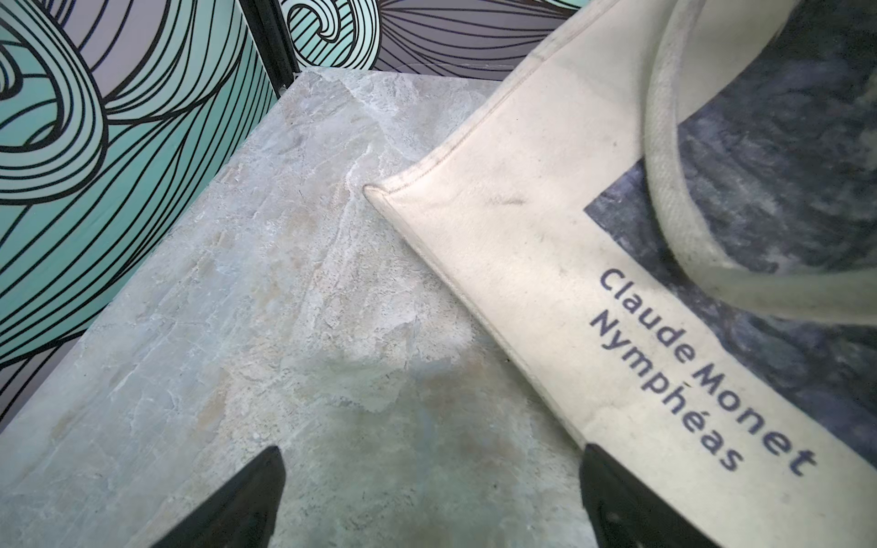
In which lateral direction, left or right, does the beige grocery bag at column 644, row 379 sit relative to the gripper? Right
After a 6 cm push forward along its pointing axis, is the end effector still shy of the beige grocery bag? No
